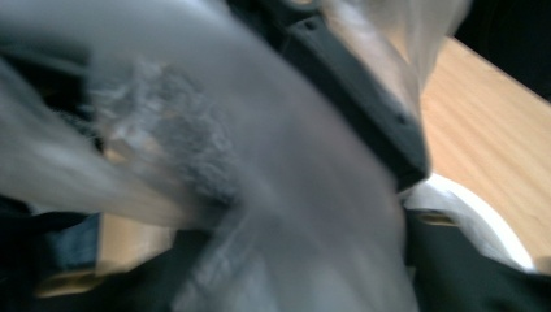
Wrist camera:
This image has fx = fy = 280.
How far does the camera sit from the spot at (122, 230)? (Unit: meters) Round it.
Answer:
That's 0.27 m.
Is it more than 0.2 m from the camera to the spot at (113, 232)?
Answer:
yes
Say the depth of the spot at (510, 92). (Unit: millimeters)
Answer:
I'd estimate 424 mm.
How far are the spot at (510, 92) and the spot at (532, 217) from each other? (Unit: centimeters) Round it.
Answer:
Roughly 23 cm in a straight line.
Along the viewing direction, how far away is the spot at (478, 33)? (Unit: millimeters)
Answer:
Maybe 1271 mm.
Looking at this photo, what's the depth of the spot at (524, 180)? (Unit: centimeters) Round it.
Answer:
I'd say 32 cm.
